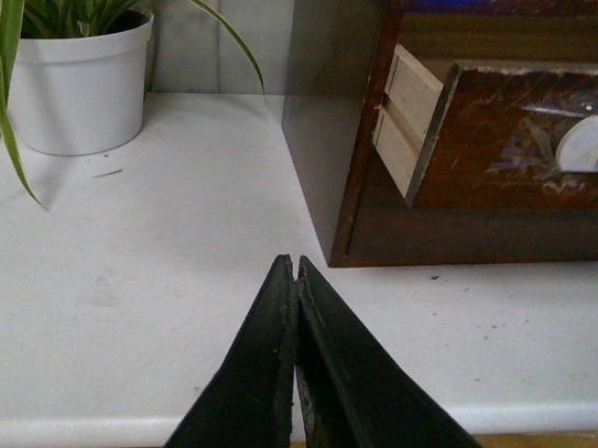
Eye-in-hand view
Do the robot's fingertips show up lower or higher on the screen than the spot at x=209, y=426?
higher
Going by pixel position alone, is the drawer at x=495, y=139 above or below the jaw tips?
above
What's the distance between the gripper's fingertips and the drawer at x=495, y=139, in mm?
138
